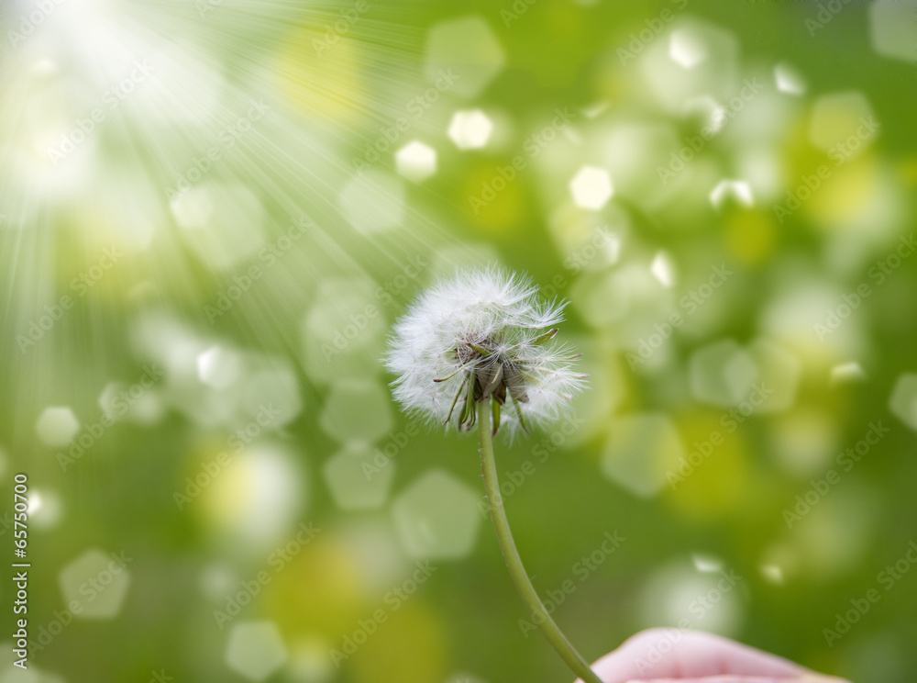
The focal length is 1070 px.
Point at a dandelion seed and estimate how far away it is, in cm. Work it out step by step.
Location: (482, 353)
Opposite edges: (392, 342), (583, 375)
Apparent size = √((583 - 392)² + (375 - 342)²) = 194 px
Actual size ≈ 4.0 cm
Distance = focal length · actual size / apparent size = 1070 · 4.0 / 194 = 22.1 cm
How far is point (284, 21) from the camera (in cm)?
31.0
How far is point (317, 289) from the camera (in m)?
0.301
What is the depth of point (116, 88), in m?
0.305
